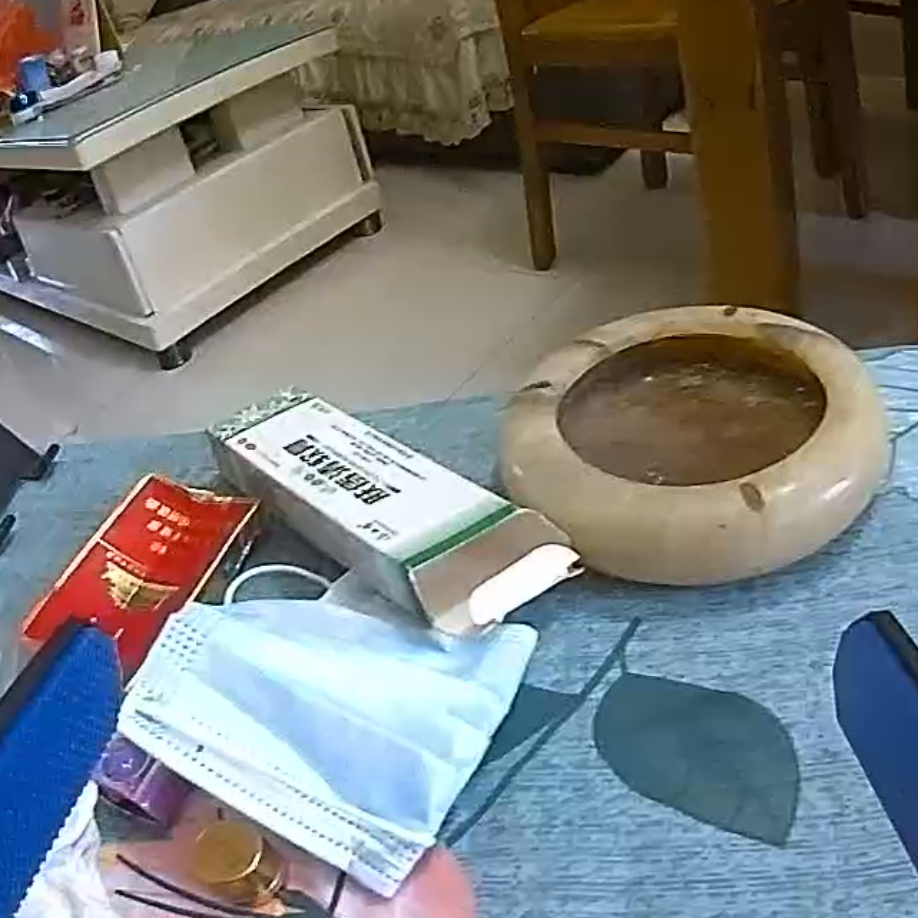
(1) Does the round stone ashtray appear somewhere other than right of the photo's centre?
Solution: No.
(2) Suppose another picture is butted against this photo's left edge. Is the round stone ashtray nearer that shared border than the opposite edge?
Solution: No.
